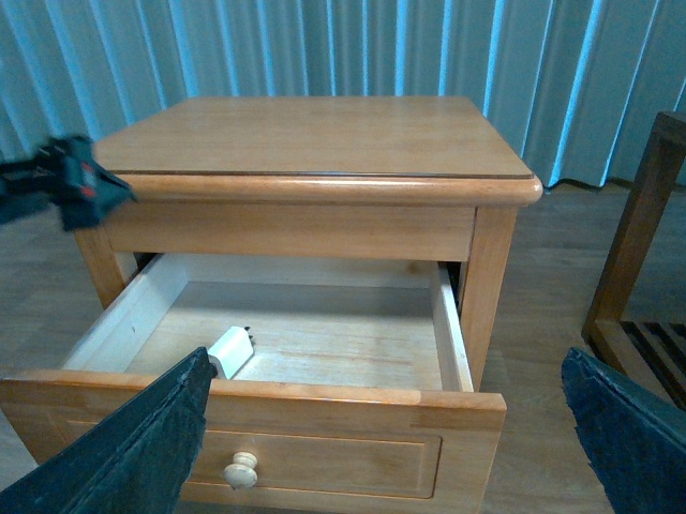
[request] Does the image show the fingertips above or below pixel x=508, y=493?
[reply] above
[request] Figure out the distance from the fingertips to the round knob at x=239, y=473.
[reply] 25.0cm
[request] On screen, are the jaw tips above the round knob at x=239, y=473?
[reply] yes
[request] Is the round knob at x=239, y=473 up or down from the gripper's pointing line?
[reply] down
